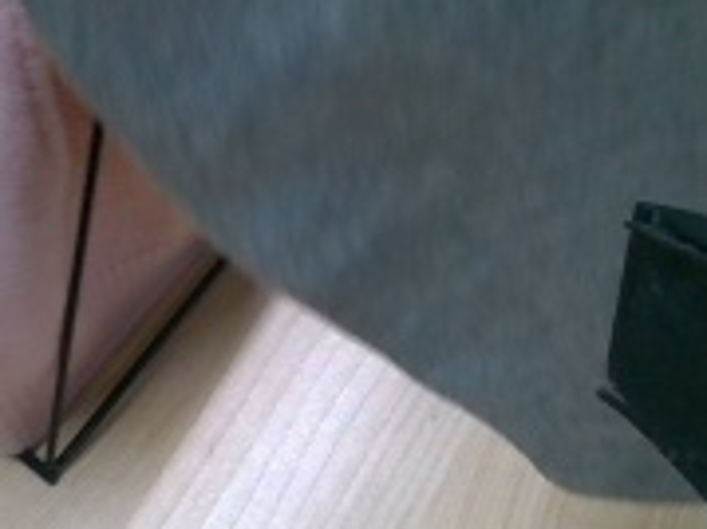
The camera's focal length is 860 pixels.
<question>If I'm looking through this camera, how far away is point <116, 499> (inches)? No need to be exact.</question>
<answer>11</answer>
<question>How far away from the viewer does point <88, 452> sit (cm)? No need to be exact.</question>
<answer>29</answer>
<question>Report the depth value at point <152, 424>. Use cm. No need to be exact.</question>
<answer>30</answer>
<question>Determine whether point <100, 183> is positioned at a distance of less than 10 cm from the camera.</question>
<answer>no</answer>
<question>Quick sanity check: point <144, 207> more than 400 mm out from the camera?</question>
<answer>no</answer>
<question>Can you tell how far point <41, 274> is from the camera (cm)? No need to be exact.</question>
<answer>22</answer>
